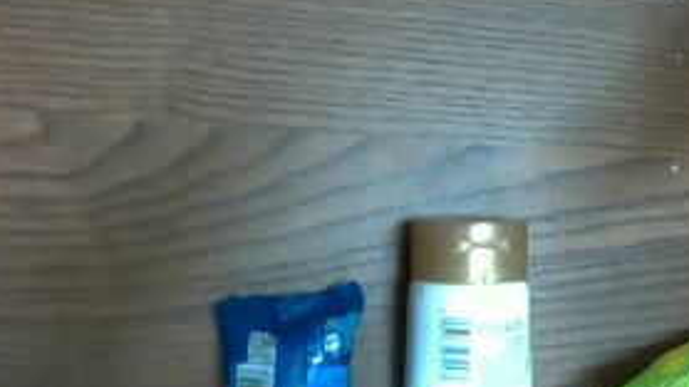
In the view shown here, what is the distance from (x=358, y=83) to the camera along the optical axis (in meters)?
0.366

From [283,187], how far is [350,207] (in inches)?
1.17

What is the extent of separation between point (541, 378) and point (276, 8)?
7.93 inches

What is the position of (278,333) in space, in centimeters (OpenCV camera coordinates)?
(-2.5, 5.6, 32.8)

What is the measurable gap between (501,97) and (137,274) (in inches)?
6.91

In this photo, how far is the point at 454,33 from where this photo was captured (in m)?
0.370

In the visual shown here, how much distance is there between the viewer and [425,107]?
0.366m

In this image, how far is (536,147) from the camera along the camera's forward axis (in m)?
0.368

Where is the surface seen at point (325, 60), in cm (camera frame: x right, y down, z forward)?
(-0.6, -5.7, 36.6)

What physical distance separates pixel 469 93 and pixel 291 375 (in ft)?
0.488

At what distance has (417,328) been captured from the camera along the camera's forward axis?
0.327 meters

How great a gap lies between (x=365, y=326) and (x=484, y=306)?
2.49 inches

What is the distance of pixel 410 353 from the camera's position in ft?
1.082

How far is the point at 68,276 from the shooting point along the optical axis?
1.151 ft

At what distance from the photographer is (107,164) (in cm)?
35.6

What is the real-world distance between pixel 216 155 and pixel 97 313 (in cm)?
8.1

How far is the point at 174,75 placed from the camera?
36.1cm

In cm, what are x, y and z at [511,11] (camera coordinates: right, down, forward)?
(7.8, -8.4, 37.3)
